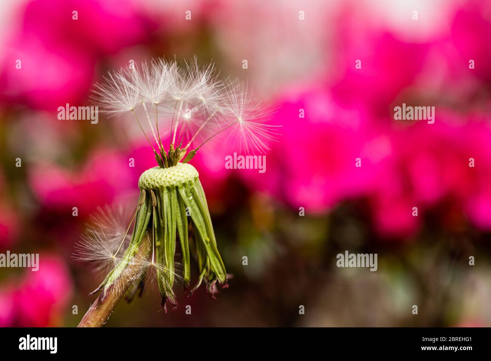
Tell me the distance from the viewpoint to point [66, 297]. Measure in inches. A rough figure will do.
3 inches
How far into the scene is the dandelion seed head at [187, 106], counting from the camera?
a. 3 inches
b. 6 inches
c. 14 inches
d. 1 inch
a
what is distance of point [105, 123] to the camera
a. 9 inches
b. 3 inches
c. 5 inches
d. 2 inches
b
